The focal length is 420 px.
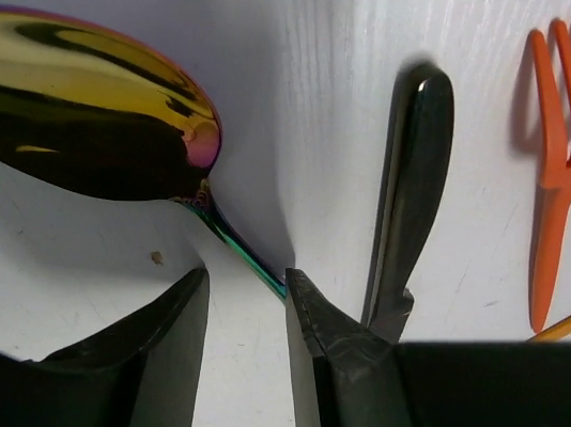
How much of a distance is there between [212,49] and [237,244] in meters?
0.064

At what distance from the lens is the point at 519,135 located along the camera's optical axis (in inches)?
4.98

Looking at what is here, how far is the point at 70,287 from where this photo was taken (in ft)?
0.460

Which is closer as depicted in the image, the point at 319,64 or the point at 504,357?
the point at 504,357

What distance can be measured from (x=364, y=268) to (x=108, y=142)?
10.3cm

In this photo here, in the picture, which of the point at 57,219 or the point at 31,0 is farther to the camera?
the point at 57,219

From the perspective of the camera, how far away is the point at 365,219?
0.463 ft

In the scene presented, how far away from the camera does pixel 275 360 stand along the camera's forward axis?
0.204m

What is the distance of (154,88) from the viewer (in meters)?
0.093

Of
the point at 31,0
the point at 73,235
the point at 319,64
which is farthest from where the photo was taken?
the point at 73,235

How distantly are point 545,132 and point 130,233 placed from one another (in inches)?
4.77

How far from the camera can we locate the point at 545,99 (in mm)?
112

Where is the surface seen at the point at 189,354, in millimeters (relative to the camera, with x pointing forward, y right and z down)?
(114, -27, 39)

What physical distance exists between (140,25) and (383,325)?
5.96 inches

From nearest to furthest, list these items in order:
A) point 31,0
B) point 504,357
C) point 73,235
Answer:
1. point 504,357
2. point 31,0
3. point 73,235

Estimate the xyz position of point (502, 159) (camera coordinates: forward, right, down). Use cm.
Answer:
(13.3, 6.6, -1.6)

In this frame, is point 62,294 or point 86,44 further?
point 62,294

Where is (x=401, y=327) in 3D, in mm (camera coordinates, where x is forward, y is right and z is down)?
(190, 52, 51)

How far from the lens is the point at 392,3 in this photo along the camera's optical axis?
0.093m

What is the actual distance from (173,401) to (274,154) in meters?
0.068

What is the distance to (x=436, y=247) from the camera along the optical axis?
0.159 metres

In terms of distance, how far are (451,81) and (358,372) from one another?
90 millimetres

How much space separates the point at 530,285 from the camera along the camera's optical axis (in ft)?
0.633
